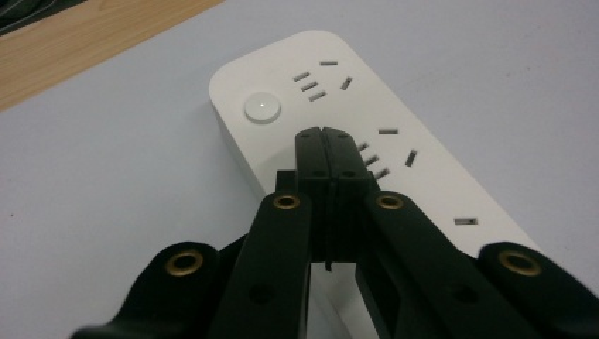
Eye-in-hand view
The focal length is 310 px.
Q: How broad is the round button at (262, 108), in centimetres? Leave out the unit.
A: 1.5
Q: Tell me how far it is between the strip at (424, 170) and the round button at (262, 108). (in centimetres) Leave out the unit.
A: 6.7
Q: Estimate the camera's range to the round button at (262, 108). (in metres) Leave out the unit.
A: 0.124
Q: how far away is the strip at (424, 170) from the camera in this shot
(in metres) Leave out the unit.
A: 0.113
